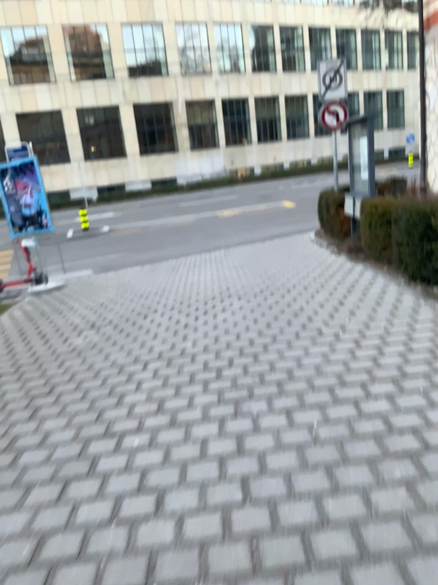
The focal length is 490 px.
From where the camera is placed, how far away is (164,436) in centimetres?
282

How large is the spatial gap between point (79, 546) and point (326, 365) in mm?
2079

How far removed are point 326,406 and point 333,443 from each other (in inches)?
15.9

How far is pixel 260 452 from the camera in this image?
2.52m

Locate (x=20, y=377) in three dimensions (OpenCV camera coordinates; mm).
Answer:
(-1717, 790, 4238)

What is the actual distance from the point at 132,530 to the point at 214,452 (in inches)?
25.2

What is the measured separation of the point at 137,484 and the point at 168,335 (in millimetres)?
2388

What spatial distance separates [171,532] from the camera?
2.01 meters

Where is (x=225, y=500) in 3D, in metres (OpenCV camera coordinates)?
(0.04, 0.96, 2.18)

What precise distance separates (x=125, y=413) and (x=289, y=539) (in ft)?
5.20

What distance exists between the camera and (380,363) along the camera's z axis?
343 centimetres

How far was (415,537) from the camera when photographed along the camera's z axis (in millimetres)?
1837

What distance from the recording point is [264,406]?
3012 millimetres

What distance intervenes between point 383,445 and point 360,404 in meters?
0.45

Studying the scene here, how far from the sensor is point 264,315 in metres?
4.91

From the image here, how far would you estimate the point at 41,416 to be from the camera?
3.37 metres

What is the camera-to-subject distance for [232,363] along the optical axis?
149 inches

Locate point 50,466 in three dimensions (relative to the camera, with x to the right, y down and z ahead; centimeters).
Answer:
(-93, 99, 269)
